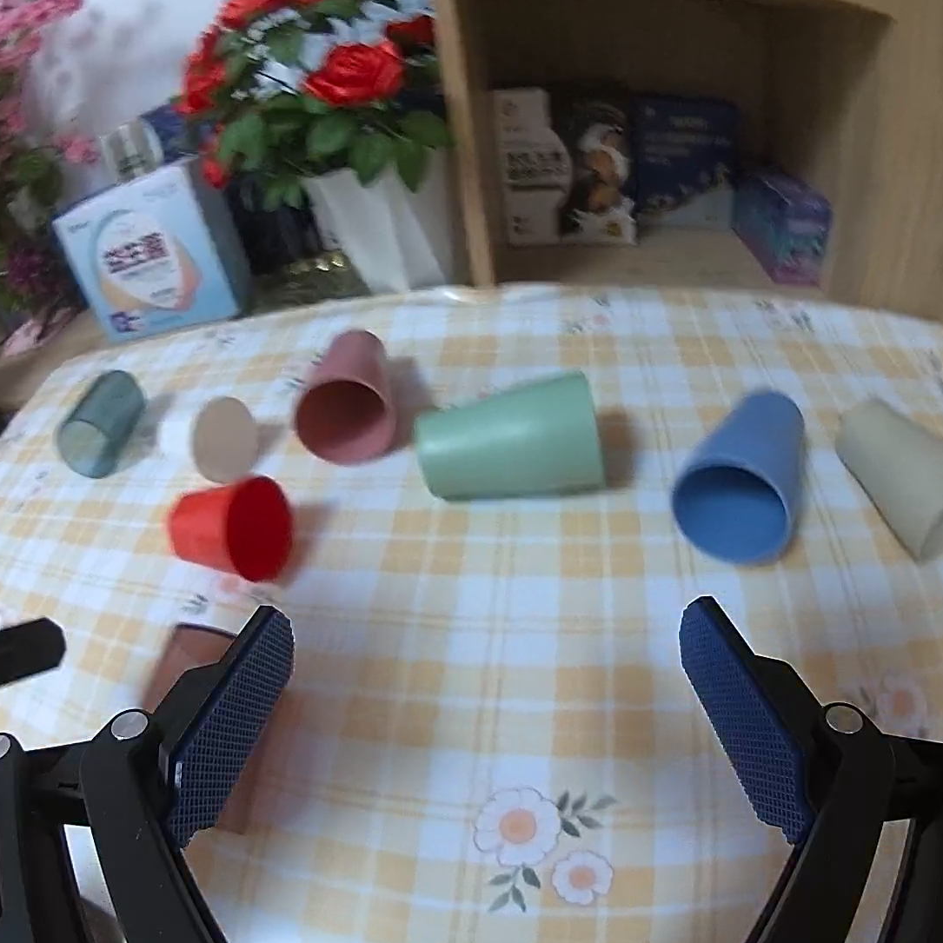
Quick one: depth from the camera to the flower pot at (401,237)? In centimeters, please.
49.1 centimeters
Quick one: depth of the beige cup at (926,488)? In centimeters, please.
23.1 centimeters
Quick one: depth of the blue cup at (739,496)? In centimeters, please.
30.3 centimeters
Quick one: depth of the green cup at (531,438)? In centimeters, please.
29.8 centimeters
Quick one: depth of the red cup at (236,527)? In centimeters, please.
28.4 centimeters
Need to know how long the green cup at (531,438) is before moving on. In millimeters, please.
103 millimeters
